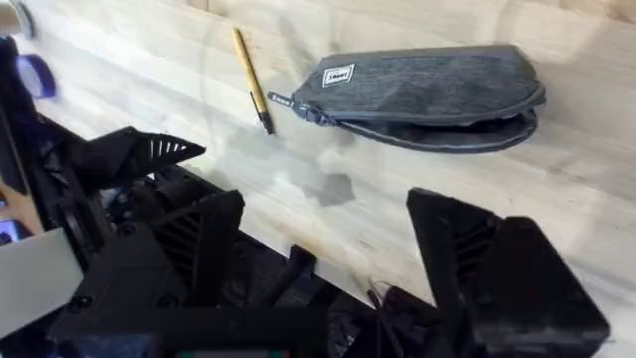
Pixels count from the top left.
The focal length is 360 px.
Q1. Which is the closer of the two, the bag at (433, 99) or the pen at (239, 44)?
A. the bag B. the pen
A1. A. the bag

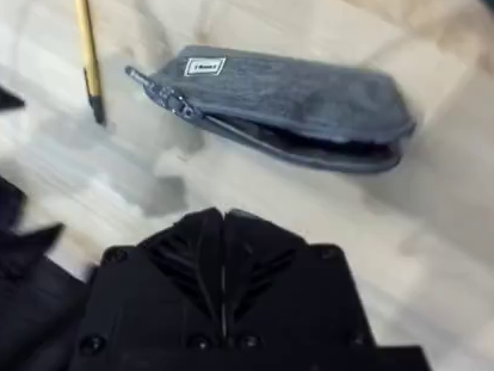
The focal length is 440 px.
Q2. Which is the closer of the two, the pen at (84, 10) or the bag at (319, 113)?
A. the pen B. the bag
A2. B. the bag

